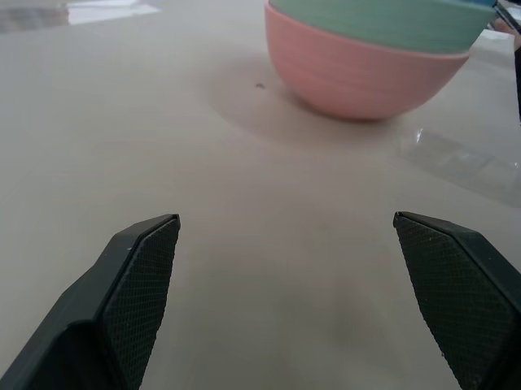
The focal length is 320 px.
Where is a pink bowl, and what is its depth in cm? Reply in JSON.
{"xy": [352, 79], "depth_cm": 17.7}
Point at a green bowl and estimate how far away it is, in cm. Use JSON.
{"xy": [426, 26], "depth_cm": 15.3}
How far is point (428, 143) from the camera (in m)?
0.213
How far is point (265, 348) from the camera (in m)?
0.094
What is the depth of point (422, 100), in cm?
19.2
